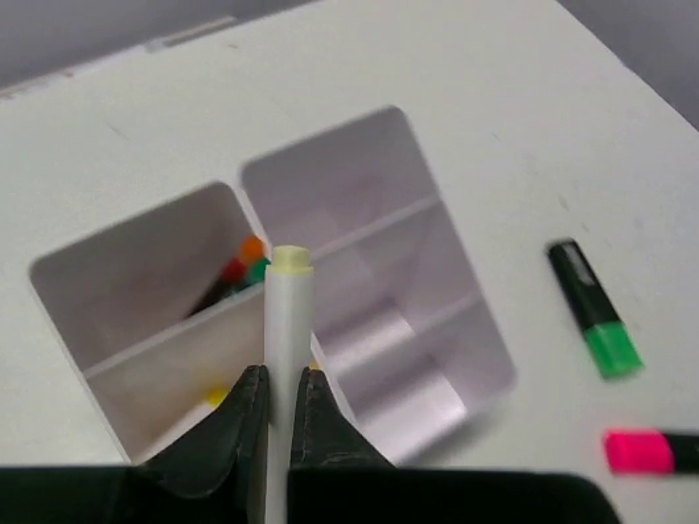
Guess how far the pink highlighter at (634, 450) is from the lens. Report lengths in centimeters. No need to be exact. Maybe 32 cm.
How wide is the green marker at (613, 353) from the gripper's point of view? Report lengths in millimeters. Looks like 25 mm.
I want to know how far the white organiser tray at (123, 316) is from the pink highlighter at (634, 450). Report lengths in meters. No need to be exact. The distance is about 0.31 m.
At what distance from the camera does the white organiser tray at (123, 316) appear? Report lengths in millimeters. About 269 mm.
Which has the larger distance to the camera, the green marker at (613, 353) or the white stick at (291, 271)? The green marker, I'd say.
